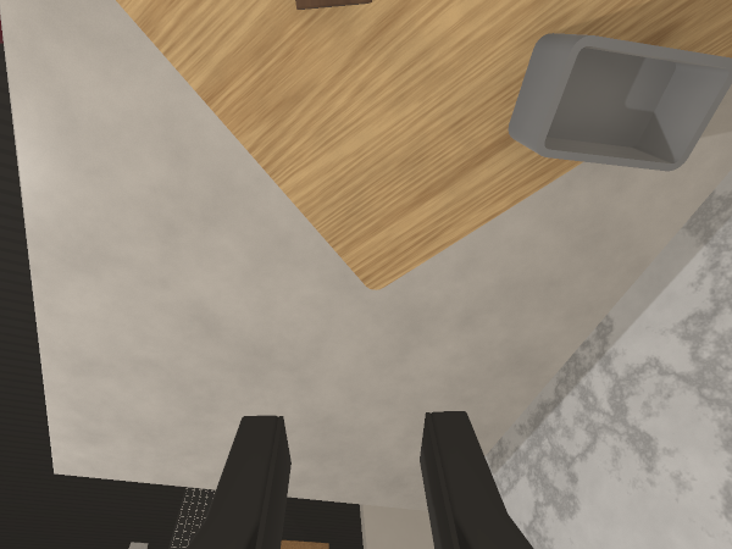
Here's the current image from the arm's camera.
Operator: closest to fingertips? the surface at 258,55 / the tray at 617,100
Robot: The surface at 258,55.
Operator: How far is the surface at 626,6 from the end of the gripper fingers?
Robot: 13.2 inches.
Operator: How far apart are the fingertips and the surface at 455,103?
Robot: 10.5 inches.
